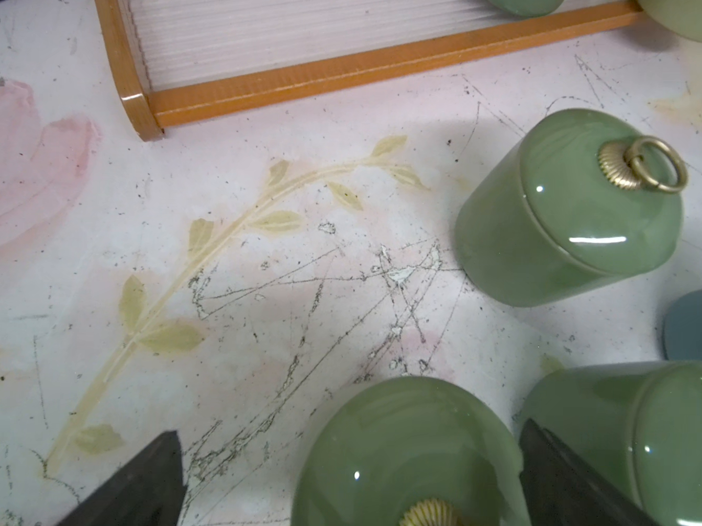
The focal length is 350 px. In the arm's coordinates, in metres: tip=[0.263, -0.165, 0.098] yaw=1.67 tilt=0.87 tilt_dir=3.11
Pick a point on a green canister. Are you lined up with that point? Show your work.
Green canister: pixel (403, 469)
Where the gripper would land if it went straight down: (352, 449)
Gap right in the picture ≈ 0.014 m
Gap up in the picture ≈ -0.005 m
Picture right, in the arm's axes = (cos(yaw), sin(yaw)) = (cos(1.67), sin(1.67)) = (-0.099, 0.995)
Picture up, in the arm's axes = (-sin(yaw), cos(yaw)) = (-0.995, -0.099)
Move = gap right * picture right + gap up * picture up = 0.014 * (-0.099, 0.995) + (-0.005) * (-0.995, -0.099) = (0.004, 0.014) m
New position = tip + move = (0.263, -0.165) + (0.004, 0.014) = (0.267, -0.151) m
Distance to move = sqrt(0.004^2 + 0.014^2) = 0.015 m
Lined up (within 0.02 m)? 0.015 < 0.02, so yes
